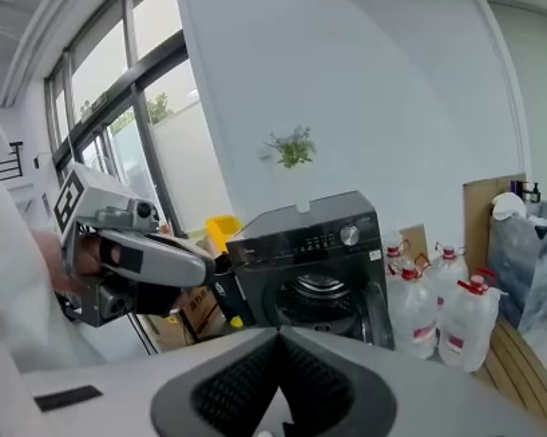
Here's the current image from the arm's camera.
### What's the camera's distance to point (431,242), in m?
1.211 metres

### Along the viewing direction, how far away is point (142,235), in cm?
17.9 centimetres

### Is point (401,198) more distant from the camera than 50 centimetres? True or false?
true

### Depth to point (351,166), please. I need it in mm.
1261 millimetres

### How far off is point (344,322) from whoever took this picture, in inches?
32.7 inches

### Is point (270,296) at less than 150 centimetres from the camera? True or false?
true

